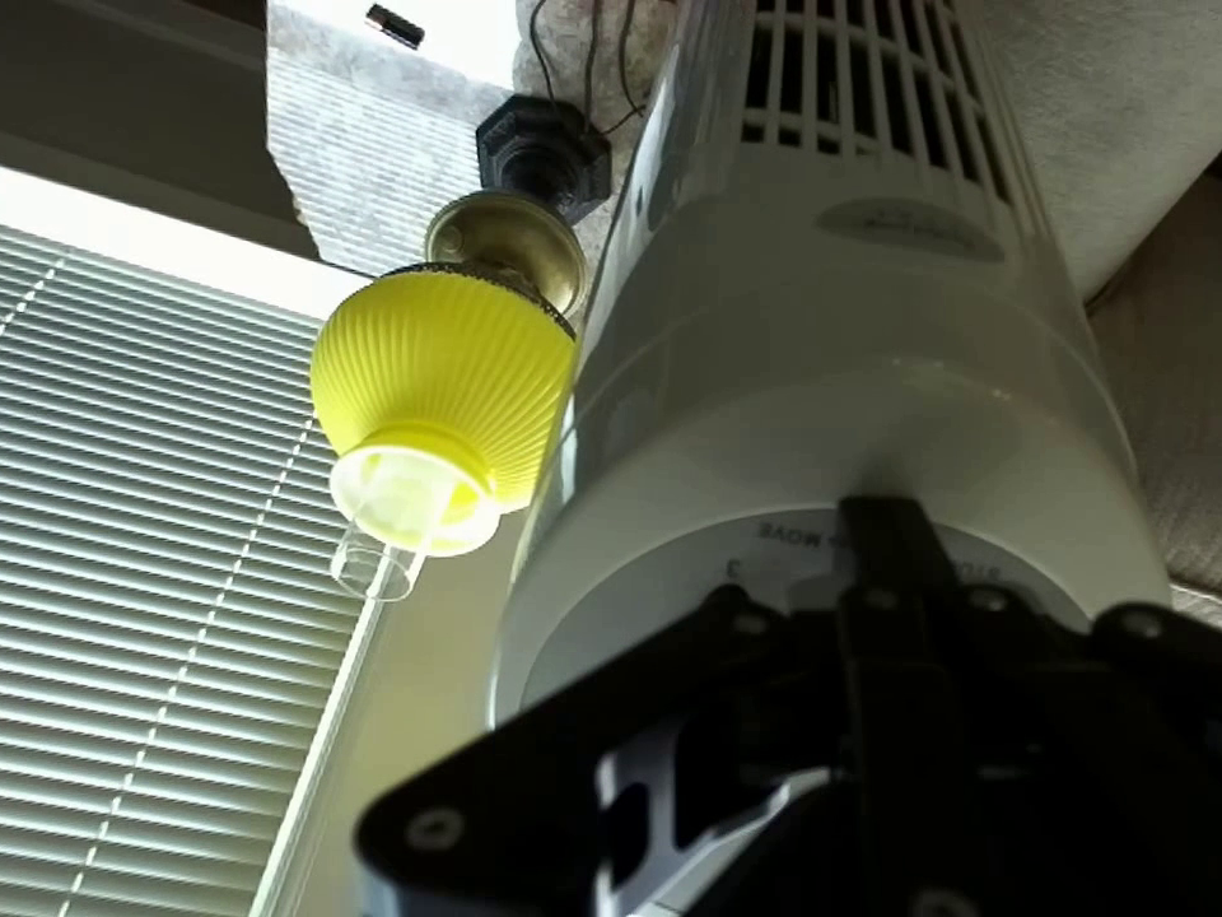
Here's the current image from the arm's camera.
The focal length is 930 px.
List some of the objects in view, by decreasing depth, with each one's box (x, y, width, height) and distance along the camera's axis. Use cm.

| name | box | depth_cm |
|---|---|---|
| yellow lamp | [309, 191, 275, 409] | 60.1 |
| white tower fan | [490, 0, 679, 725] | 17.6 |

